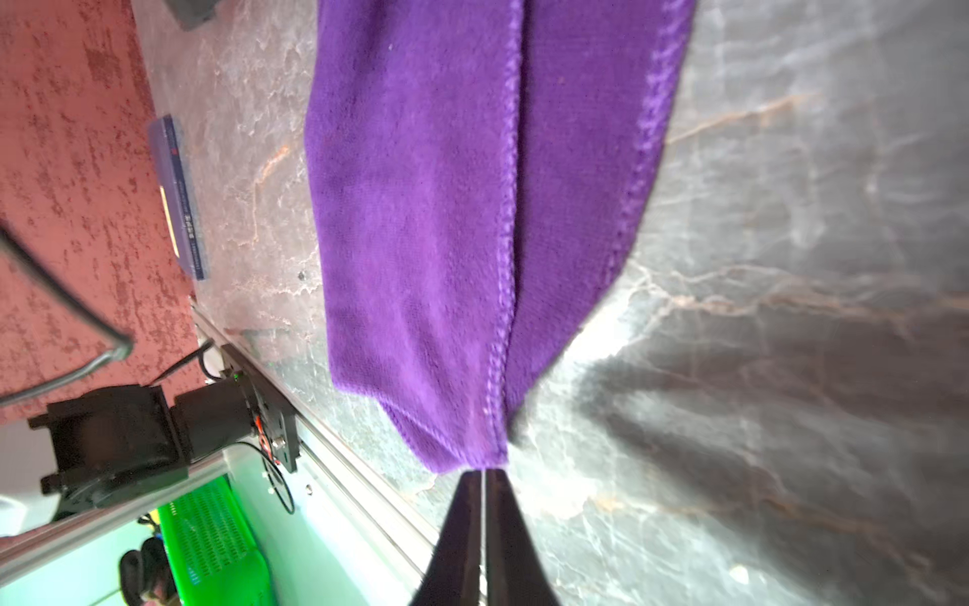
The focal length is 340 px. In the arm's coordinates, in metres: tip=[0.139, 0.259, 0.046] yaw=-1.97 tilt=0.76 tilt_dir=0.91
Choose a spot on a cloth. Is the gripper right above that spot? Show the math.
Cloth: pixel (486, 114)
Where the gripper would land: (551, 427)
Error right in the image ≈ -0.022 m
Error up in the image ≈ 0.096 m
Image right, in the arm's axes = (cos(yaw), sin(yaw)) = (cos(-1.97), sin(-1.97)) = (-0.389, -0.921)
Image up, in the arm's axes = (-sin(yaw), cos(yaw)) = (0.921, -0.389)
Move = error right × image right + error up × image up = -0.022 × (-0.389, -0.921) + 0.096 × (0.921, -0.389) = (0.097, -0.017) m
Goal = tip + move = (0.139, 0.259) + (0.097, -0.017) = (0.236, 0.242) m
Distance to move = √(0.097² + (-0.017)²) = 0.098 m
Lined up (within 0.02 m)? 0.098 ≥ 0.02, so no
